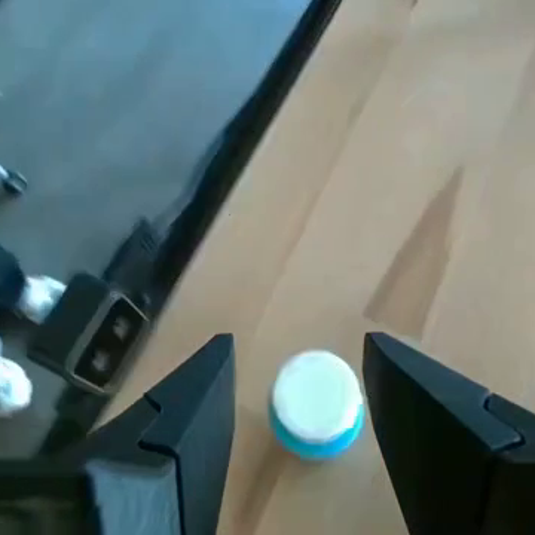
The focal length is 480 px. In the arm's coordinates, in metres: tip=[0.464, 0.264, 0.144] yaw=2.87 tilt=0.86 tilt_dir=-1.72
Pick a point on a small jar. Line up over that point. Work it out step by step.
Small jar: at (318, 401)
Going straight down, the gripper lands at: (316, 395)
Offset right in the image: about 0.001 m
Offset up in the image: about -0.002 m
Image right, in the arm's axes = (cos(yaw), sin(yaw)) = (cos(2.87), sin(2.87)) = (-0.963, 0.268)
Image up, in the arm's axes = (-sin(yaw), cos(yaw)) = (-0.268, -0.963)
Move = offset right * image right + offset up * image up = 0.001 * (-0.963, 0.268) + (-0.002) * (-0.268, -0.963) = (0.000, 0.002) m
Target = tip + move = (0.464, 0.264) + (0.000, 0.002) = (0.464, 0.266) m
Distance to move = sqrt(0.000^2 + 0.002^2) = 0.002 m
Lined up to begin with (within 0.02 m)? 0.002 < 0.02, so yes
